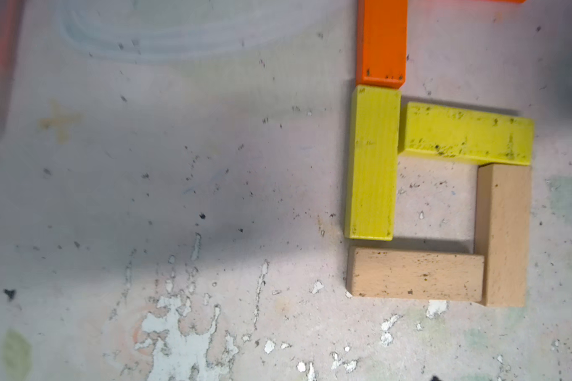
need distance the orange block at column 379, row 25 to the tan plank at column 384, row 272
14.3 centimeters.

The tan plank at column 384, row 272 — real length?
9.1 centimeters.

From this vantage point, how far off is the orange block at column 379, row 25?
17.4 centimeters.

